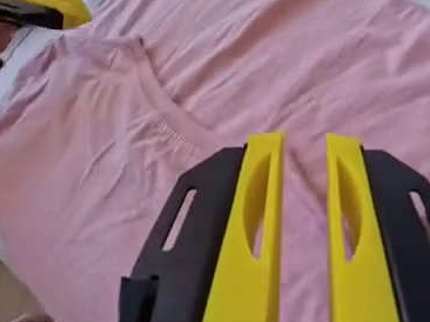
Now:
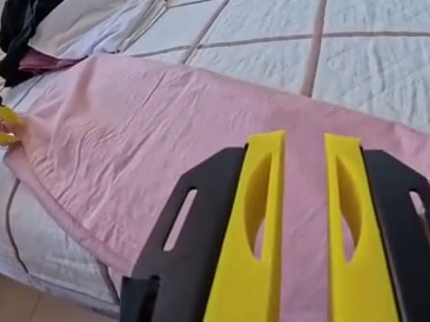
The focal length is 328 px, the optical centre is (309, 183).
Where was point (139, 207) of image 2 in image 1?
[78, 272]
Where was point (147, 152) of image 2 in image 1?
[86, 205]
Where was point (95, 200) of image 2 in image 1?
[43, 245]
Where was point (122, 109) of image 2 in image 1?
[72, 128]
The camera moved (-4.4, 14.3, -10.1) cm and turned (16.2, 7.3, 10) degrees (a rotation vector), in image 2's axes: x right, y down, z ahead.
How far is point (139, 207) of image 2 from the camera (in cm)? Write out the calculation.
Same point in image 1: (78, 272)
Lens distortion: too large to triangulate
Estimated depth ≈ 27.0 cm
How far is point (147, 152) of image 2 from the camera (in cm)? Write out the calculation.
Same point in image 1: (86, 205)
Lens distortion: too large to triangulate
Estimated depth ≈ 29.2 cm
